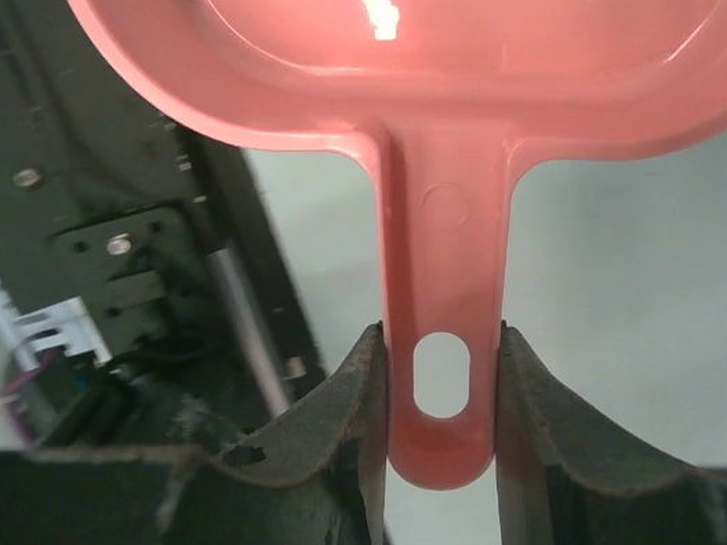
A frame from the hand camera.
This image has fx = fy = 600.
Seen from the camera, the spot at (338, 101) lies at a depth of 13.2 cm.
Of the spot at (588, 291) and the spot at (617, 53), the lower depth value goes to the spot at (617, 53).
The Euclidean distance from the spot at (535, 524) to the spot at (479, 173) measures 7.1 cm.
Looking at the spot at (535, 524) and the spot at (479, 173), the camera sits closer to the spot at (535, 524).
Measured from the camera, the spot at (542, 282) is 37.7 cm away.
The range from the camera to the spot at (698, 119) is 10.8 cm.
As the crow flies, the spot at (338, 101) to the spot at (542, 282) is 27.7 cm.
